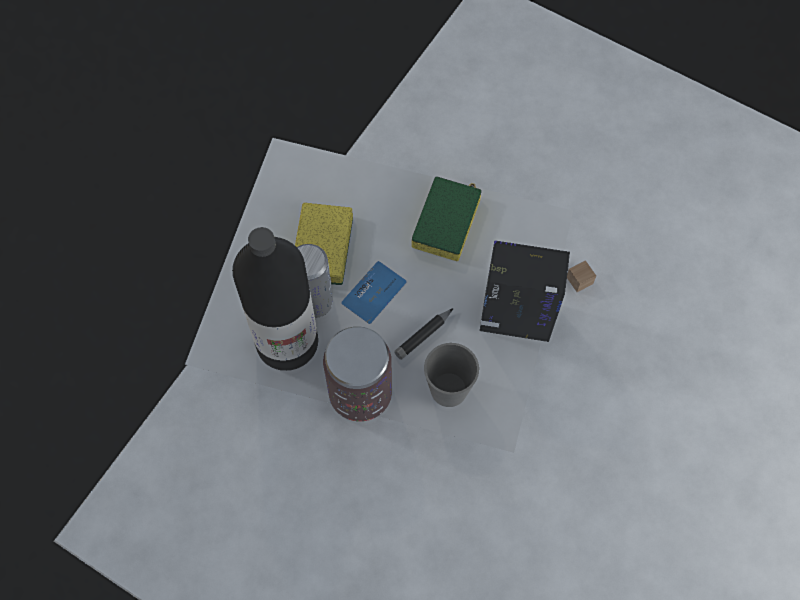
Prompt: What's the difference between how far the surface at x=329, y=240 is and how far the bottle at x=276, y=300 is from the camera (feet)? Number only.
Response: 0.9

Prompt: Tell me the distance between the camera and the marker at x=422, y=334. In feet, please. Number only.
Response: 4.9

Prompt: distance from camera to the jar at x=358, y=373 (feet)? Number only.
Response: 4.4

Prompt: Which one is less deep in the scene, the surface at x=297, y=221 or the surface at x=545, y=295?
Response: surface at x=545, y=295

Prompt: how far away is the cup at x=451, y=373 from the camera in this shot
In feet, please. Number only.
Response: 4.9

